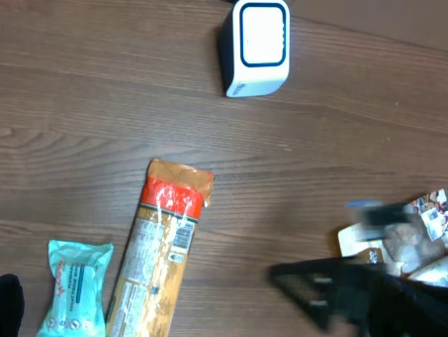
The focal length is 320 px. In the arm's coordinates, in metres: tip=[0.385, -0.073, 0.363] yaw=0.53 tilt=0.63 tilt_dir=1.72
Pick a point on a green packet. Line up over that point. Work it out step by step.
Green packet: at (72, 327)
Spot straight below the gripper: (116, 235)
Offset right in the image ≈ -0.052 m
Offset up in the image ≈ -0.114 m
Image right, in the arm's axes = (cos(yaw), sin(yaw)) = (cos(0.53), sin(0.53)) = (0.863, 0.506)
Image up, in the arm's axes = (-sin(yaw), cos(yaw)) = (-0.506, 0.863)
Move = offset right * image right + offset up * image up = -0.052 * (0.863, 0.506) + (-0.114) * (-0.506, 0.863) = (0.013, -0.125) m
Goal = tip + move = (0.385, -0.073) + (0.013, -0.125) = (0.398, -0.198) m
Length of the move = sqrt(0.013^2 + (-0.125)^2) = 0.126 m
Lined up to begin with (within 0.02 m)? 0.126 >= 0.02, so no
